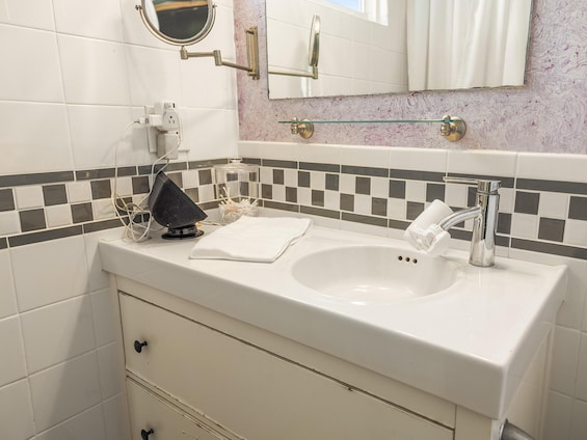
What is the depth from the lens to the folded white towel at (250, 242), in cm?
100.8
